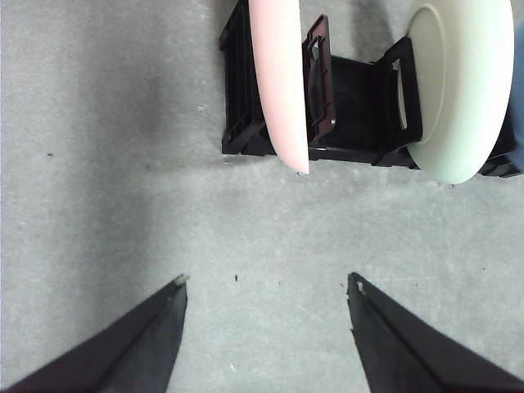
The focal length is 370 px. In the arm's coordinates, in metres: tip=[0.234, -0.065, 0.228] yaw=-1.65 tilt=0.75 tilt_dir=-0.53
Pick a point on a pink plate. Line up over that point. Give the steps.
Pink plate: at (278, 74)
Spot straight below the gripper: (173, 303)
Error right in the picture ≈ 0.028 m
Error up in the picture ≈ 0.125 m
Picture right, in the arm's axes = (cos(yaw), sin(yaw)) = (cos(-1.65), sin(-1.65)) = (-0.079, -0.997)
Picture up, in the arm's axes = (-sin(yaw), cos(yaw)) = (0.997, -0.079)
Move = error right * picture right + error up * picture up = 0.028 * (-0.079, -0.997) + 0.125 * (0.997, -0.079) = (0.122, -0.038) m
Target = tip + move = (0.234, -0.065) + (0.122, -0.038) = (0.356, -0.103) m
Distance to move = sqrt(0.122^2 + (-0.038)^2) = 0.128 m
Lined up already (within 0.02 m)? 0.128 >= 0.02, so no
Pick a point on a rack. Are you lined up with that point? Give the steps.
Rack: at (352, 107)
Spot straight below the gripper: (173, 303)
Error right in the picture ≈ 0.175 m
Error up in the picture ≈ 0.208 m
Picture right, in the arm's axes = (cos(yaw), sin(yaw)) = (cos(-1.65), sin(-1.65)) = (-0.079, -0.997)
Picture up, in the arm's axes = (-sin(yaw), cos(yaw)) = (0.997, -0.079)
Move = error right * picture right + error up * picture up = 0.175 * (-0.079, -0.997) + 0.208 * (0.997, -0.079) = (0.194, -0.191) m
Target = tip + move = (0.234, -0.065) + (0.194, -0.191) = (0.428, -0.256) m
Distance to move = sqrt(0.194^2 + (-0.191)^2) = 0.272 m
Lined up (within 0.02 m)? 0.272 >= 0.02, so no
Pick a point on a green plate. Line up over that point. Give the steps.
Green plate: at (463, 82)
Spot straight below the gripper: (173, 303)
Error right in the picture ≈ 0.170 m
Error up in the picture ≈ 0.150 m
Picture right, in the arm's axes = (cos(yaw), sin(yaw)) = (cos(-1.65), sin(-1.65)) = (-0.079, -0.997)
Picture up, in the arm's axes = (-sin(yaw), cos(yaw)) = (0.997, -0.079)
Move = error right * picture right + error up * picture up = 0.170 * (-0.079, -0.997) + 0.150 * (0.997, -0.079) = (0.136, -0.181) m
Target = tip + move = (0.234, -0.065) + (0.136, -0.181) = (0.370, -0.246) m
Distance to move = sqrt(0.136^2 + (-0.181)^2) = 0.226 m
Lined up already (within 0.02 m)? 0.226 >= 0.02, so no
